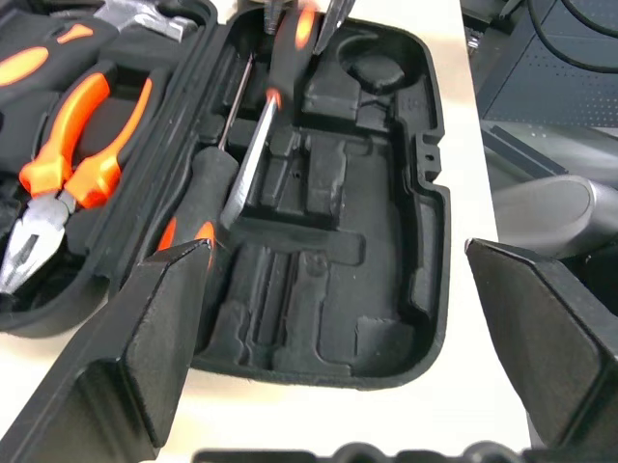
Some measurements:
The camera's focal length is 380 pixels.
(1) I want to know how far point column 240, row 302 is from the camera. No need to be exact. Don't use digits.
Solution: One hundred sixty-three millimetres
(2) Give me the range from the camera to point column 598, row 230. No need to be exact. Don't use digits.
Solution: Three hundred fifty-six millimetres
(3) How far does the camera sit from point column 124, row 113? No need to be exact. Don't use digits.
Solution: Two hundred twelve millimetres
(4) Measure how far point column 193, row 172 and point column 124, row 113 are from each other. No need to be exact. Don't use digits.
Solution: Sixty-two millimetres
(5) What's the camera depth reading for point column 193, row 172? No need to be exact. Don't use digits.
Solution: One hundred ninety-one millimetres
